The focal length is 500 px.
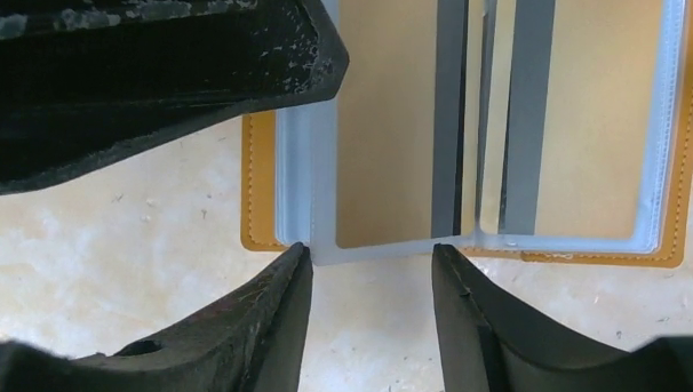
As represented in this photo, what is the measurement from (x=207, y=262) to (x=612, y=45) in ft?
0.530

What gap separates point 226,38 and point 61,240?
0.135m

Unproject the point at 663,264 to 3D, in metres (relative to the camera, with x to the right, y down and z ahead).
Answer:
(0.120, 0.026, 0.177)

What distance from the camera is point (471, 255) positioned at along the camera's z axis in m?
0.181

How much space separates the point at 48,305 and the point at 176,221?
59 mm

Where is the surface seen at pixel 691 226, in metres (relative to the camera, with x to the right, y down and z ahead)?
(0.129, 0.012, 0.175)

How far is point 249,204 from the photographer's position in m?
0.182

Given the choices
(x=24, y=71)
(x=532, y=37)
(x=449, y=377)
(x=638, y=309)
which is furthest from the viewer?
(x=638, y=309)

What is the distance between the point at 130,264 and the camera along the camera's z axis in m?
0.189

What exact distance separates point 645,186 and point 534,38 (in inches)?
2.55

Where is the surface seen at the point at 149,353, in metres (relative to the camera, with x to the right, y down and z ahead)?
(-0.028, 0.022, 0.073)

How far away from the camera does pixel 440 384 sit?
0.623 ft

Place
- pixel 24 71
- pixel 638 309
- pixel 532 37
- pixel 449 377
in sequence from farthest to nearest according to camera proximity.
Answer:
pixel 638 309 > pixel 532 37 > pixel 449 377 > pixel 24 71

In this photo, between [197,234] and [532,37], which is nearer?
[532,37]

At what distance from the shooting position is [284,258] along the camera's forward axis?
130 millimetres

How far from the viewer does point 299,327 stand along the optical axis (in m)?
0.127

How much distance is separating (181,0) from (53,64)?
21 millimetres

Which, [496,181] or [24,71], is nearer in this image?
[24,71]

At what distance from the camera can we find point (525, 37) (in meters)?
0.159

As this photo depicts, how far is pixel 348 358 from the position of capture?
0.190m

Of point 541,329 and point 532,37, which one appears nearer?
point 541,329

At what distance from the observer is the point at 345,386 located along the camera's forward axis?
192 millimetres

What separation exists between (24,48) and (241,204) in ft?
0.373
